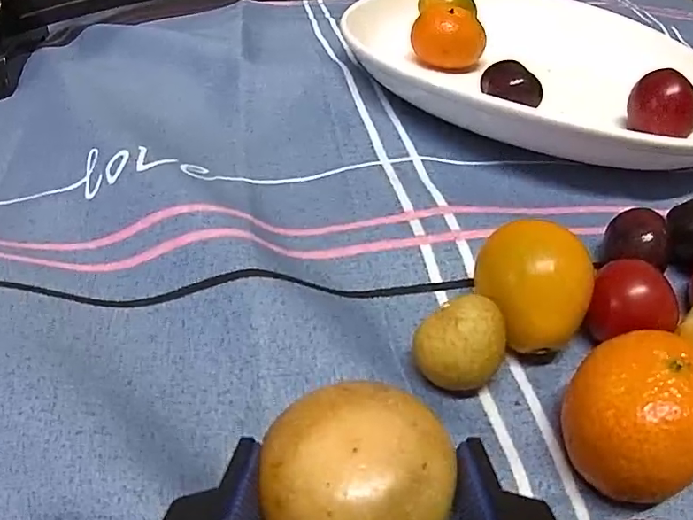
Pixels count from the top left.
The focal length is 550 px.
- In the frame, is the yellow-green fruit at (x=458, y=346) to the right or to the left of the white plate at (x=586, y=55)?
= left
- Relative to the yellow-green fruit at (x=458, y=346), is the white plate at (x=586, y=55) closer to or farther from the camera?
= farther
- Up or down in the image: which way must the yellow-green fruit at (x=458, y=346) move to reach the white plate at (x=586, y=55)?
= up
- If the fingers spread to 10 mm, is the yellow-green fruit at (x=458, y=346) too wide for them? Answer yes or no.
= Yes.
